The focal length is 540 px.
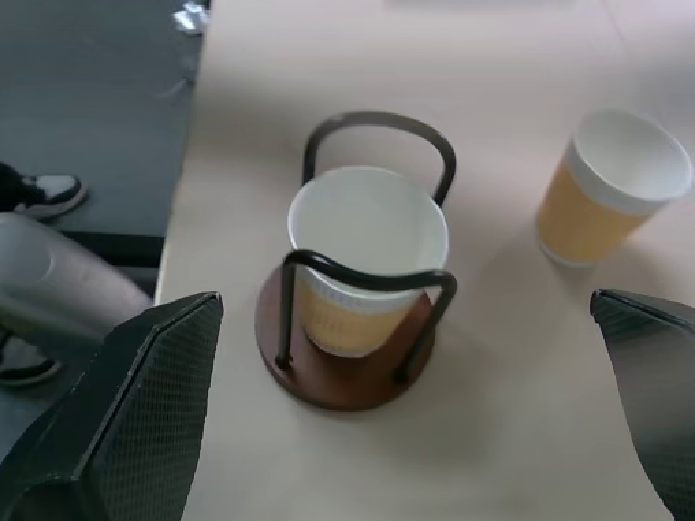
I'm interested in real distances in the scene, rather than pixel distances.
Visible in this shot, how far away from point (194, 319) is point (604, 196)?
10.76 inches

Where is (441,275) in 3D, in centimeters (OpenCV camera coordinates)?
(3.5, 0.6, 20.2)

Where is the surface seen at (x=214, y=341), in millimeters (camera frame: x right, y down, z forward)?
(-25, 15, 101)

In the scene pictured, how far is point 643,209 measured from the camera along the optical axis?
29.5cm

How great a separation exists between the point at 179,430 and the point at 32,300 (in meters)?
0.450

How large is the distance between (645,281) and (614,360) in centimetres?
30.5

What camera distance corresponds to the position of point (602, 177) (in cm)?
29.2

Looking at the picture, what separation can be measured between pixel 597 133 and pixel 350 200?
6.75 inches

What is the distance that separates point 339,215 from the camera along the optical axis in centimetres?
24.0

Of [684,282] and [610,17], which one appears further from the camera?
[610,17]

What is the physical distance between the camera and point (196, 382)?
0.089m

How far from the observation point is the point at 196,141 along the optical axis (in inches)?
14.80

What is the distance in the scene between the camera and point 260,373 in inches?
11.43

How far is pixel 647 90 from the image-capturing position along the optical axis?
467 millimetres

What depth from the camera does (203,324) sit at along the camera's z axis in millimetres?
94

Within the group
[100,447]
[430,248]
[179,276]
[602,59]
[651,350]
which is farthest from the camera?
[602,59]

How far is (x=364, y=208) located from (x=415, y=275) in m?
0.059

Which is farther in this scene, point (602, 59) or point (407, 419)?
point (602, 59)

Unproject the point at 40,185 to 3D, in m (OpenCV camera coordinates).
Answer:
(-0.654, -0.160, 1.152)

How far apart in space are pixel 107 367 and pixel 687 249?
1.349ft

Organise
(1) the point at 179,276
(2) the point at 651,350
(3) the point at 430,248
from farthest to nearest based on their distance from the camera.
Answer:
(1) the point at 179,276, (3) the point at 430,248, (2) the point at 651,350

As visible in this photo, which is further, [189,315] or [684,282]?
[684,282]

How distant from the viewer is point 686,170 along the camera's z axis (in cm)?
29.6
